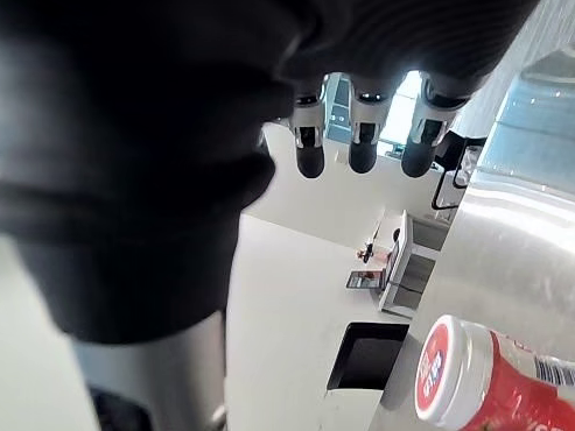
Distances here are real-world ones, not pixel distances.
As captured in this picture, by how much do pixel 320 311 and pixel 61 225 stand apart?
1713 millimetres

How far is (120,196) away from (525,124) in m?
0.547

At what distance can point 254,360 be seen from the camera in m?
1.374

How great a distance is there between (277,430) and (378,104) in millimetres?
1241

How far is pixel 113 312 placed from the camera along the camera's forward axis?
6.0 cm

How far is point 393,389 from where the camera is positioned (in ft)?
2.219

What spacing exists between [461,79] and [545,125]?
40.6 centimetres

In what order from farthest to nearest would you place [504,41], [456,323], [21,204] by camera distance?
[456,323], [504,41], [21,204]

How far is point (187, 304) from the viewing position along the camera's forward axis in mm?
63

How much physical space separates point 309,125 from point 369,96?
0.036m

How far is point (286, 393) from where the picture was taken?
1254 millimetres

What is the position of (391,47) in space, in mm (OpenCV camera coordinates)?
(24, -39, 84)

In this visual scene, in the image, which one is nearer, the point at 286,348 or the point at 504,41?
the point at 504,41

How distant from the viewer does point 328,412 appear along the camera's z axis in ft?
3.930

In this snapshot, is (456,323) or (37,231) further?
(456,323)

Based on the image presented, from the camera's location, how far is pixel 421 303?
67.3 cm

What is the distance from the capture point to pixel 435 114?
0.451 feet

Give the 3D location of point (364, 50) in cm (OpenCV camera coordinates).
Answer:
(1.8, -3.9, 8.5)

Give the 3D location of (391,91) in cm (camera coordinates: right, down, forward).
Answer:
(3.7, -4.4, 12.8)

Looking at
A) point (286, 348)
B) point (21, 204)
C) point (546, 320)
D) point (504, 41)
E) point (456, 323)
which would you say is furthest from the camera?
point (286, 348)

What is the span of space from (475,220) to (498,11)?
1.709 ft

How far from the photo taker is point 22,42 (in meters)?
0.045

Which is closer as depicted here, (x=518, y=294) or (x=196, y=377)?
(x=196, y=377)
